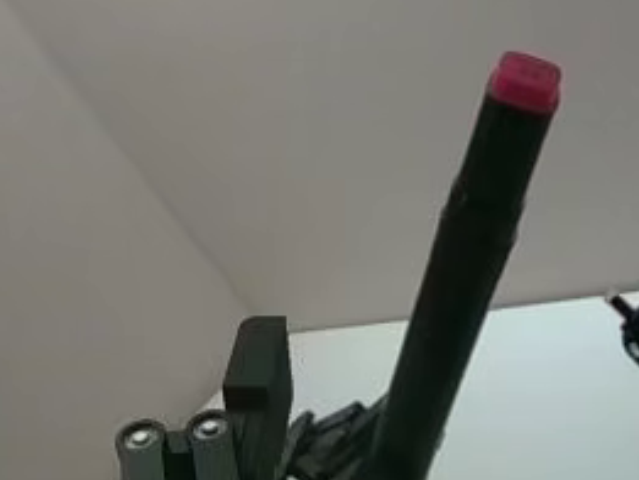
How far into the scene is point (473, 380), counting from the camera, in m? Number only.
0.710
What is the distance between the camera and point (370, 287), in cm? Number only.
91.4
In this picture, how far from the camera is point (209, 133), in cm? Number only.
91.5
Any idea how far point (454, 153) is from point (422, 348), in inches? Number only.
19.4
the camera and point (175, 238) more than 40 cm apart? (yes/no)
yes
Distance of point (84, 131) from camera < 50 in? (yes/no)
yes
